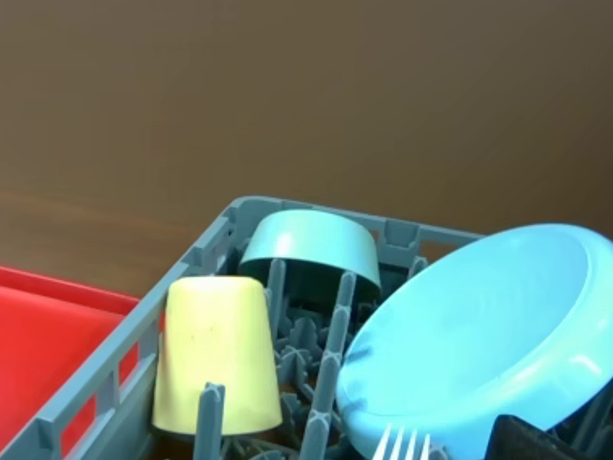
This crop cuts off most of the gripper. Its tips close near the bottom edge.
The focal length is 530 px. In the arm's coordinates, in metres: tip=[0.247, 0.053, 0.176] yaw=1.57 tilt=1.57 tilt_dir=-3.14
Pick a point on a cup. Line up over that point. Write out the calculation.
Cup: pixel (218, 353)
Where the gripper would land: below the image
Gap right in the image ≈ 0.000 m
Gap up in the image ≈ 0.163 m
Image right, in the arm's axes = (cos(yaw), sin(yaw)) = (cos(1.57), sin(1.57)) = (0.001, 1.000)
Image up, in the arm's axes = (-sin(yaw), cos(yaw)) = (-1.000, 0.001)
Move = gap right × image right + gap up × image up = 0.000 × (0.001, 1.000) + 0.163 × (-1.000, 0.001) = (-0.163, 0.000) m
Goal = tip + move = (0.247, 0.053) + (-0.163, 0.000) = (0.084, 0.053) m
Distance to move = √((-0.163)² + 0.000²) = 0.163 m
Lined up to begin with (within 0.02 m)? 0.163 ≥ 0.02, so no
